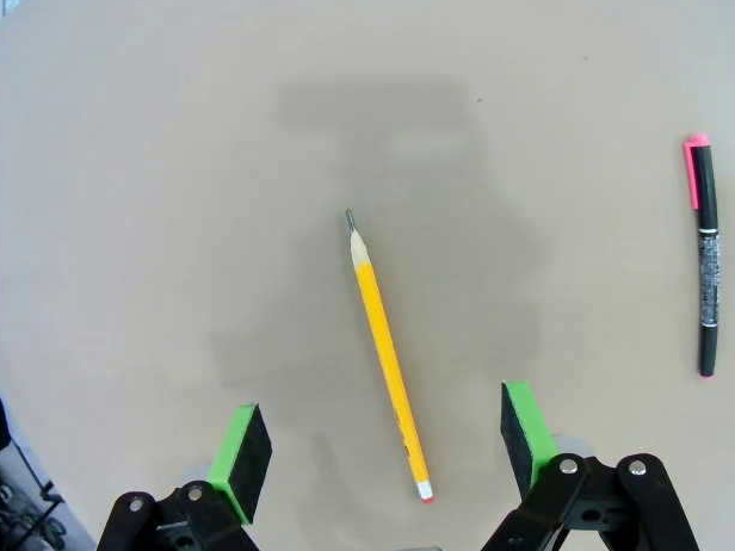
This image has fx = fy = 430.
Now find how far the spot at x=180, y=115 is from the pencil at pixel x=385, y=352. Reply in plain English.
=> A straight line from the pencil at pixel x=385, y=352 to the spot at x=180, y=115 would be 14.6 centimeters long.
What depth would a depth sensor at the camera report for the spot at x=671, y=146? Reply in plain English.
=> The camera is separated from the spot at x=671, y=146 by 16.8 centimeters.
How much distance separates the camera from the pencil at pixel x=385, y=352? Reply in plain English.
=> The distance between the lens and the pencil at pixel x=385, y=352 is 19.3 centimeters.
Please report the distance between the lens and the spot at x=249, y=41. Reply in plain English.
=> Along the camera's viewing axis, the spot at x=249, y=41 is 17.1 centimeters out.
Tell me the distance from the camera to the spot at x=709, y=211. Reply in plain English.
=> The estimated depth of the spot at x=709, y=211 from the camera is 16.6 centimeters.
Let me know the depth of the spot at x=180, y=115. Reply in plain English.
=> The distance between the camera and the spot at x=180, y=115 comes out to 18.1 centimeters.
